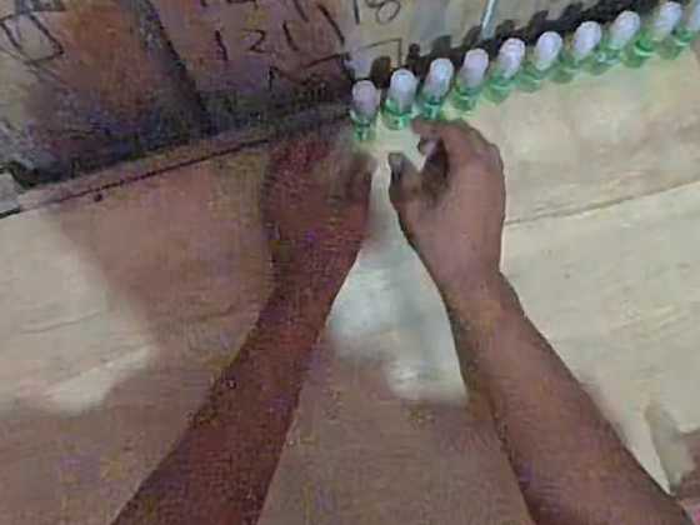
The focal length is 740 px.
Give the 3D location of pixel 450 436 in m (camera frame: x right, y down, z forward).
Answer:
(0.082, 0.142, 0.602)

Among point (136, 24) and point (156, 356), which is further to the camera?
point (156, 356)

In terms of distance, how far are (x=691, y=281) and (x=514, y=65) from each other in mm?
228

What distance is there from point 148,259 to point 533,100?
0.351m

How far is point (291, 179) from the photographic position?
23.78 inches

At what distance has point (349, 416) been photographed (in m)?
0.597

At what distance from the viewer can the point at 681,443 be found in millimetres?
578

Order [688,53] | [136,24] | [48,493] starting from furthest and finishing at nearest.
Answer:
1. [688,53]
2. [48,493]
3. [136,24]

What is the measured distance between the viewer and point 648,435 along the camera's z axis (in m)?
0.578

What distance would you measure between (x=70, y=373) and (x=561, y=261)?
1.337 ft

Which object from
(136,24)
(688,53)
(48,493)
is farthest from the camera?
(688,53)

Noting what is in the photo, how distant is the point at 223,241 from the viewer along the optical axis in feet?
1.974

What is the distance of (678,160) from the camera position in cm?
62.0

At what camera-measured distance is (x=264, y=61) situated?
58.3 centimetres

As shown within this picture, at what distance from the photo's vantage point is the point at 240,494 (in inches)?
17.76

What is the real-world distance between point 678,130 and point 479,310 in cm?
25.7

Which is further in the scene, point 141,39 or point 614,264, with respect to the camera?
point 614,264

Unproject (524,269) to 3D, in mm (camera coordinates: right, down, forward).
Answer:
(143, 6, 604)

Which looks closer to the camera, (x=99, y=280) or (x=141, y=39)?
(x=141, y=39)

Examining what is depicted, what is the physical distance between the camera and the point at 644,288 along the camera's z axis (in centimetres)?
60.1

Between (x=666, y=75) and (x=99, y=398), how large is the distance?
54.1 cm

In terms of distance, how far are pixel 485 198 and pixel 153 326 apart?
11.14 inches

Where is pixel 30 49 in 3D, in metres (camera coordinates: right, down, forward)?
(-0.212, -0.142, 0.491)
